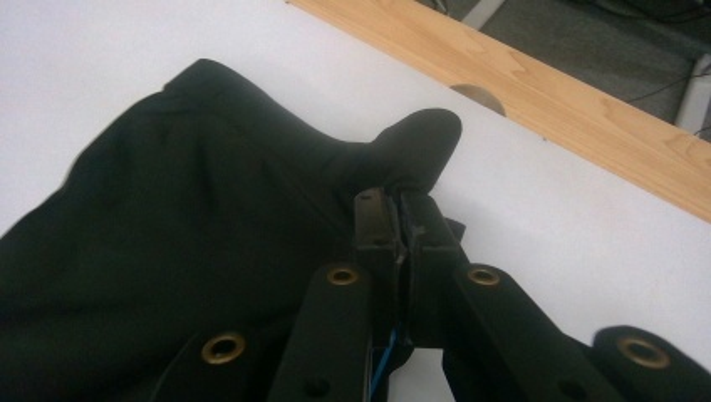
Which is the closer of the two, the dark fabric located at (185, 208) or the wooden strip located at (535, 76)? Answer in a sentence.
The dark fabric is closest.
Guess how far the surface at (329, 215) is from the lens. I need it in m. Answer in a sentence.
I'd say 0.176 metres.
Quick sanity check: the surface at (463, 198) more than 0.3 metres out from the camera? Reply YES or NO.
NO
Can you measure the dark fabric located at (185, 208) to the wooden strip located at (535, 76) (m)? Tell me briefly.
About 0.269 metres apart.
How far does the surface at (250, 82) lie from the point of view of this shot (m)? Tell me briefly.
Approximately 0.207 metres.
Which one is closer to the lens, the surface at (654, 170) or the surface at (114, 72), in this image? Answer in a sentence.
The surface at (114, 72) is nearer.
